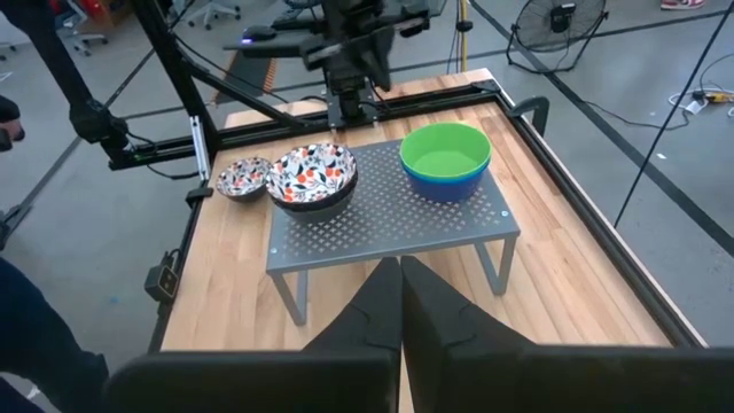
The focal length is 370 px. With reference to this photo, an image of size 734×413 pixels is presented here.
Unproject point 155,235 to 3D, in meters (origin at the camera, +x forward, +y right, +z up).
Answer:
(1.952, -1.099, -0.142)

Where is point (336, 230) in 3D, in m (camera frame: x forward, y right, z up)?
(0.497, -0.036, -0.028)

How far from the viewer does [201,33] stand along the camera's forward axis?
3.856 meters

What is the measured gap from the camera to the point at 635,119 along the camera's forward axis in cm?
213.6

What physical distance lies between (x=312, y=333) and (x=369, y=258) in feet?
0.583

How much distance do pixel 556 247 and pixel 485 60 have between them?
265.7 cm

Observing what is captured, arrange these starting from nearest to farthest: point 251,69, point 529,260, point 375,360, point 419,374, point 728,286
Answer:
point 375,360
point 419,374
point 529,260
point 728,286
point 251,69

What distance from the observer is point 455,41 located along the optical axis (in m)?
2.988

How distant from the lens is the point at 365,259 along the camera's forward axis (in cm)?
46.7

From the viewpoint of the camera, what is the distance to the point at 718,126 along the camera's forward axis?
80.04 inches

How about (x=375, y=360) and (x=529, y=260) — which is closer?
(x=375, y=360)

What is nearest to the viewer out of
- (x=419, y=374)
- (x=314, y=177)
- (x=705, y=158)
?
(x=419, y=374)

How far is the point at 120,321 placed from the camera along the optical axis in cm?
159.4

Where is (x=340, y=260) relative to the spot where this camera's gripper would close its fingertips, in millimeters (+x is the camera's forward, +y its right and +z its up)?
(357, -40, -47)

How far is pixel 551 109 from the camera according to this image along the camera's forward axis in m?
2.317

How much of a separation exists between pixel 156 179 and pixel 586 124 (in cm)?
262.9

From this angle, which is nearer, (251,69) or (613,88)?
(613,88)

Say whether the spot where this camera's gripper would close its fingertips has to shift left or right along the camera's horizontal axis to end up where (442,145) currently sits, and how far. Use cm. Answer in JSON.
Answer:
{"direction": "right", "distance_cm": 10.0}

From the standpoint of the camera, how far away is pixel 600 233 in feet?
1.969

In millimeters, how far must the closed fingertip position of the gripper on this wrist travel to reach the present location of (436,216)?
390

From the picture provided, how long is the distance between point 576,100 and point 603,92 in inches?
7.70

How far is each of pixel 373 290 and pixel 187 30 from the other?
4.743 metres

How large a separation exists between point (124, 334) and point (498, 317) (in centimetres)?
161.2

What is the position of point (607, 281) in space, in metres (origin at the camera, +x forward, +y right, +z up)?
(0.553, 0.365, -0.109)

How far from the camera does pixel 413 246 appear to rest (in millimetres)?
461

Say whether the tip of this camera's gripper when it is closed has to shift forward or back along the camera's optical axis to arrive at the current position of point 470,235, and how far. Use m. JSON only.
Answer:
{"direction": "forward", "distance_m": 0.351}

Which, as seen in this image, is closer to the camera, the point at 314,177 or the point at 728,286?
the point at 314,177
